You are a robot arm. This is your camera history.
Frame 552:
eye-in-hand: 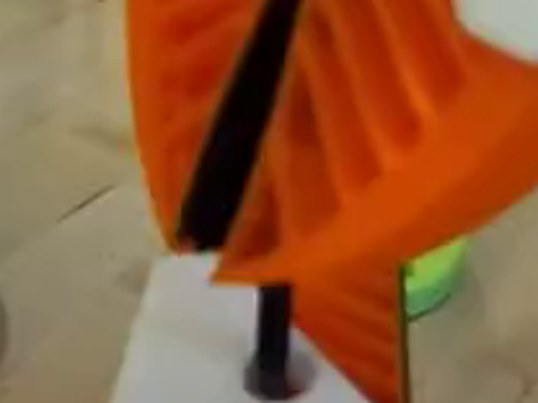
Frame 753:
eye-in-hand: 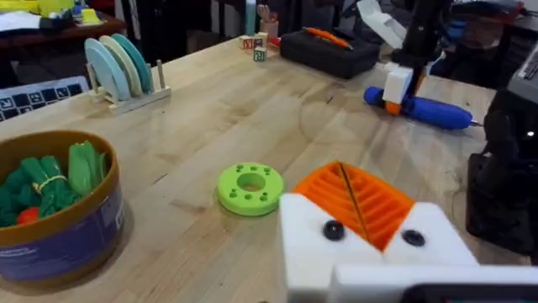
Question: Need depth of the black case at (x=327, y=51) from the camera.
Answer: 788 mm.

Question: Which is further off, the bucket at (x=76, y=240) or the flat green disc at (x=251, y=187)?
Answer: The flat green disc.

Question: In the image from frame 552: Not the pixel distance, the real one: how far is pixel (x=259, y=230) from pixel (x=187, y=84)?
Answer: 28 mm.

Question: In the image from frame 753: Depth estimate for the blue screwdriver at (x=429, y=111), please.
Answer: 595 mm.

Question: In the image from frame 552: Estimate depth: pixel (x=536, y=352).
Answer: 371 mm.

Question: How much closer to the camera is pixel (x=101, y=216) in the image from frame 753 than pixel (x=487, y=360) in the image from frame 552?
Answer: 95 mm.

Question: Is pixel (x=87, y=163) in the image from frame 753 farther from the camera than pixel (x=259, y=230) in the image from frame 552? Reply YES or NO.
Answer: YES.

